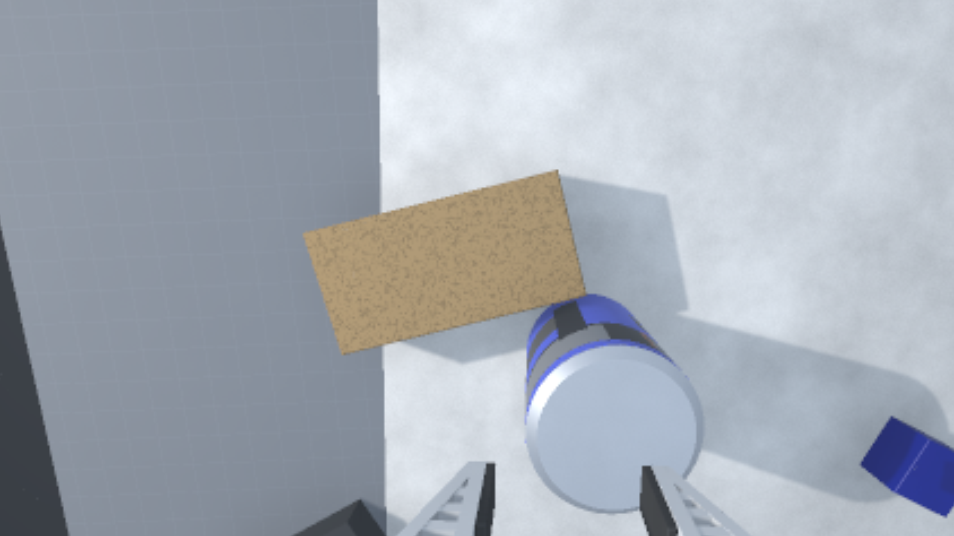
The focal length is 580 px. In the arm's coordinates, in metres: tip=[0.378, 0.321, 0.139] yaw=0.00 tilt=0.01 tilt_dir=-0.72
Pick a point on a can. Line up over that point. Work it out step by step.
Can: pixel (604, 405)
Spot straight below the gripper: (556, 401)
Offset right in the picture ≈ 0.017 m
Offset up in the picture ≈ -0.002 m
Picture right, in the arm's axes = (cos(yaw), sin(yaw)) = (cos(0.00), sin(0.00)) = (1.000, 0.000)
Picture up, in the arm's axes = (-sin(yaw), cos(yaw)) = (0.000, 1.000)
Move = offset right · picture right + offset up · picture up = 0.017 · (1.000, 0.000) + (-0.002) · (0.000, 1.000) = (0.017, -0.002) m
Goal = tip + move = (0.378, 0.321) + (0.017, -0.002) = (0.395, 0.319) m
Length of the move = √(0.017² + (-0.002)²) = 0.017 m
Lined up before moving (within 0.02 m)? 0.017 < 0.02, so yes
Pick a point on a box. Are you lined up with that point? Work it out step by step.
Box: pixel (446, 263)
Spot straight below the gripper: (556, 401)
Offset right in the picture ≈ -0.049 m
Offset up in the picture ≈ 0.040 m
Picture right, in the arm's axes = (cos(yaw), sin(yaw)) = (cos(0.00), sin(0.00)) = (1.000, 0.000)
Picture up, in the arm's axes = (-sin(yaw), cos(yaw)) = (0.000, 1.000)
Move = offset right · picture right + offset up · picture up = -0.049 · (1.000, 0.000) + 0.040 · (0.000, 1.000) = (-0.049, 0.040) m
Goal = tip + move = (0.378, 0.321) + (-0.049, 0.040) = (0.329, 0.361) m
Length of the move = √((-0.049)² + 0.040²) = 0.063 m
Lined up (within 0.02 m)? 0.063 ≥ 0.02, so no
